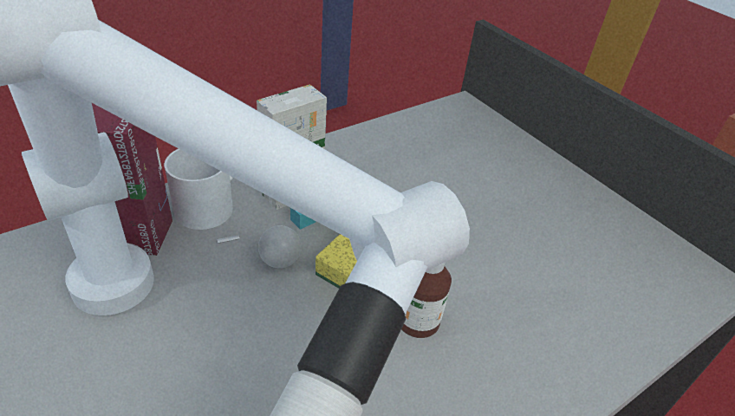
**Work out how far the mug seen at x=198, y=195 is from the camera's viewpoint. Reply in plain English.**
Looks like 74.8 cm.

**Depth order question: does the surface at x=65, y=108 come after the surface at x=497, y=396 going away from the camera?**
No.

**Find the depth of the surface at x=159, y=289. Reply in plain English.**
70.4 cm from the camera.

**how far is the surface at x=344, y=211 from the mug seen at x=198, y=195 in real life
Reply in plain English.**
approx 36.6 cm

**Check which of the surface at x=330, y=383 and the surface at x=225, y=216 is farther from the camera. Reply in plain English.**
The surface at x=225, y=216 is further.

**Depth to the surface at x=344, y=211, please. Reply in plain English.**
44.9 cm or so.

